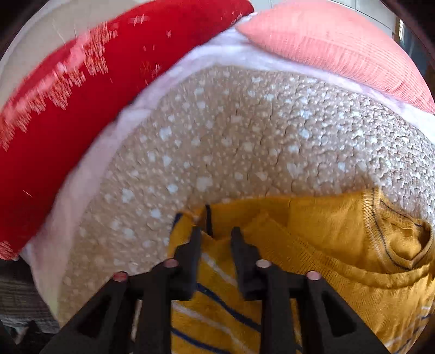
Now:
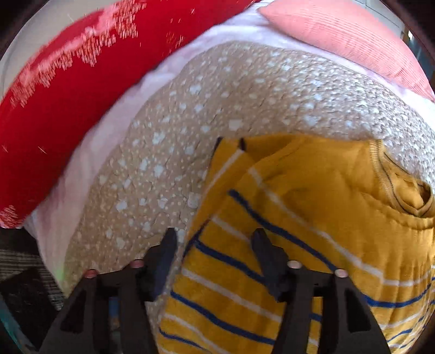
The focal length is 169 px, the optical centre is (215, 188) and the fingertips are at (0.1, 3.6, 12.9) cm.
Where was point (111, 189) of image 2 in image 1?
[90, 243]
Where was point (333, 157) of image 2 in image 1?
[315, 224]
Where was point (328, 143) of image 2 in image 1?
[310, 205]
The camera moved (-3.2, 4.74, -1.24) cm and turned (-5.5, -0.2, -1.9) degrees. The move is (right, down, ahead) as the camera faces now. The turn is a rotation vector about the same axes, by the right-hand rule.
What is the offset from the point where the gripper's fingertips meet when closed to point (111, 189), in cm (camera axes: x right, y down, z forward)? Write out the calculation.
Same point in image 1: (90, 243)
Lens distortion: too large to triangulate
Depth by eye ≈ 18.2 cm
Right of the camera ≈ -12.9 cm
Down from the camera ≈ 0.1 cm
From the fingertips = (right, down, depth) - fingertips = (-12.9, 0.1, 18.2) - (0.1, 3.6, 12.9) = (-13.0, -3.5, 5.3) cm
If I closed now, would that point be between the fingertips? no
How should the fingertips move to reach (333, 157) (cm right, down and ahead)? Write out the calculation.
Same point in image 1: (315, 224)
Lens distortion: too large to triangulate
Depth by eye ≈ 12.3 cm
Right of the camera ≈ 10.7 cm
Down from the camera ≈ -2.8 cm
From the fingertips = (right, down, depth) - fingertips = (10.7, -2.8, 12.3) - (0.1, 3.6, 12.9) = (10.6, -6.4, -0.6) cm
If I closed now, would that point be between the fingertips? no
